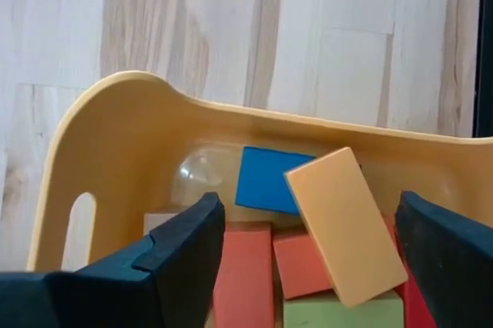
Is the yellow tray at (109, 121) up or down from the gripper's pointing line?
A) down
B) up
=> B)
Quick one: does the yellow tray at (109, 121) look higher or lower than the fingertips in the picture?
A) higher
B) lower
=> A)
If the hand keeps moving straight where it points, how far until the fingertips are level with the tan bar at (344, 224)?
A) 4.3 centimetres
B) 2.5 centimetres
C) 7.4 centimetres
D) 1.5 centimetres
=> B)
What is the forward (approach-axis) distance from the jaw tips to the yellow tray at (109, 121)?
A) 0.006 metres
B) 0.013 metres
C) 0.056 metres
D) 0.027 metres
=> D)
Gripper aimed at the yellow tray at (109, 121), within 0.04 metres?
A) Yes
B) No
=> B)
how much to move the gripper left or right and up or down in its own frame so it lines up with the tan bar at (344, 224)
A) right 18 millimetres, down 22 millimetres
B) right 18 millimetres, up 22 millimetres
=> A)
